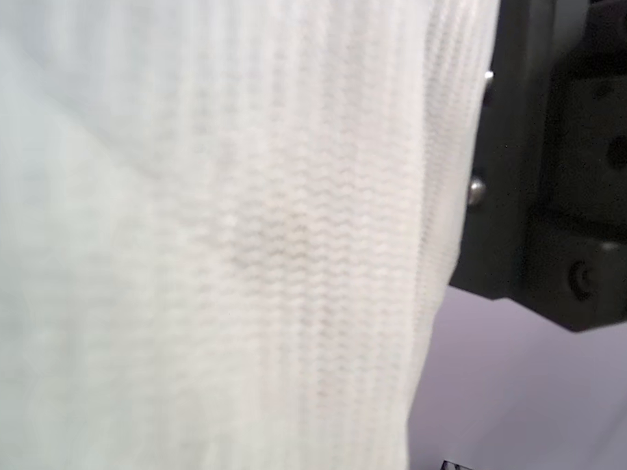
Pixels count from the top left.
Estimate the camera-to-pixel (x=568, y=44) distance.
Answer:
Approximately 9.6 centimeters.
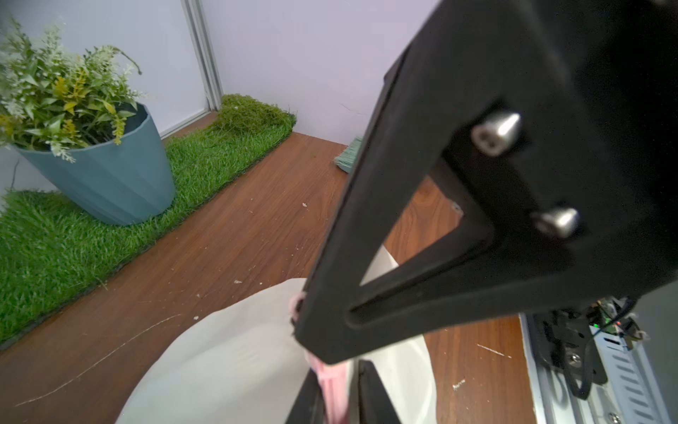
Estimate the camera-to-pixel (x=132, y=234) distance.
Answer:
Approximately 33.0 centimeters.
